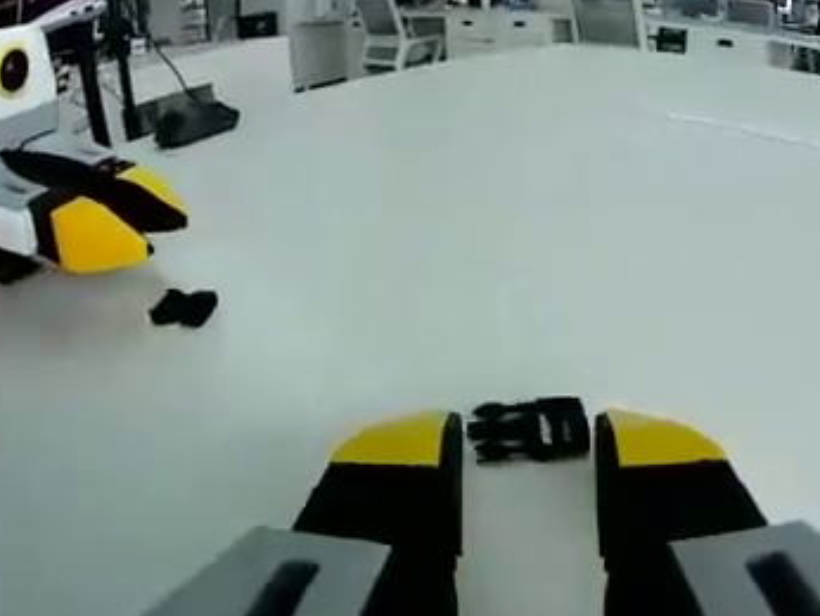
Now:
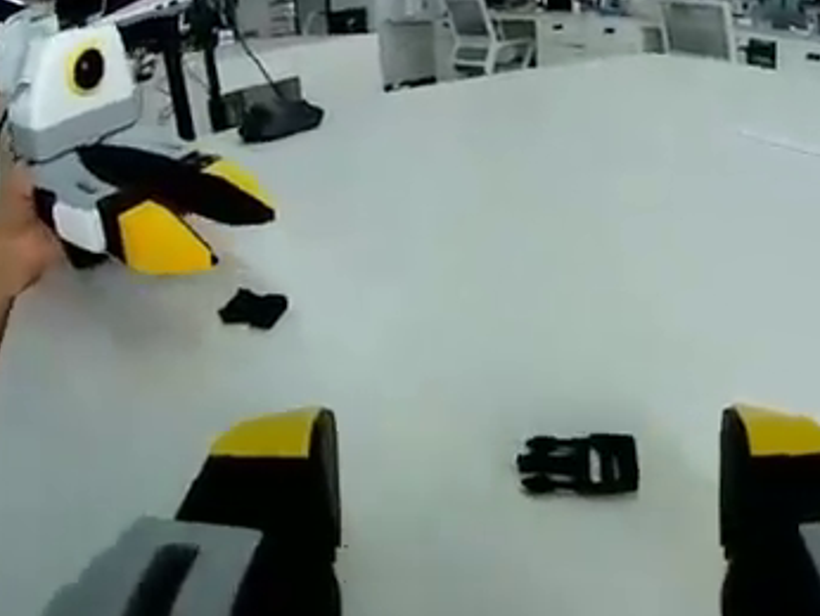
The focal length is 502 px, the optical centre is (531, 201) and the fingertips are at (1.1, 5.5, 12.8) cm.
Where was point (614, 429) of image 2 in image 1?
[558, 393]
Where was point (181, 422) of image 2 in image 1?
[125, 424]
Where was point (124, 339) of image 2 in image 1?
[56, 348]
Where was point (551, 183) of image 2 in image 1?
[469, 170]
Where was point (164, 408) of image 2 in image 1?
[105, 412]
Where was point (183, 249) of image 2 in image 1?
[118, 242]
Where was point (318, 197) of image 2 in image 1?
[236, 198]
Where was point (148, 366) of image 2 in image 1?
[83, 371]
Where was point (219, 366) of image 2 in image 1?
[154, 365]
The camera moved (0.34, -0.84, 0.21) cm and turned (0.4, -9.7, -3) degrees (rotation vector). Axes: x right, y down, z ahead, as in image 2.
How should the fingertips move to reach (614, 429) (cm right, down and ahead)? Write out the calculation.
Same point in image 1: (558, 393)
Lens distortion: too large to triangulate
Depth by eye ≈ 14.5 cm
Right of the camera ≈ 2.6 cm
Down from the camera ≈ 7.2 cm
From the fingertips = (right, down, depth) - fingertips = (2.6, 7.2, 14.5) - (1.1, 5.5, 12.8) = (1.5, 1.7, 1.7) cm
Is that point where the fingertips would close? no
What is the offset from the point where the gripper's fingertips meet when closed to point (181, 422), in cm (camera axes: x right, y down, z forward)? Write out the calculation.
Same point in image 1: (125, 424)
Lens distortion: too large to triangulate
Depth by eye ≈ 13.4 cm
Right of the camera ≈ -12.5 cm
Down from the camera ≈ 7.9 cm
From the fingertips = (right, down, depth) - fingertips = (-12.5, 7.9, 13.4) - (1.1, 5.5, 12.8) = (-13.6, 2.4, 0.6) cm
Is that point where the fingertips would close? no
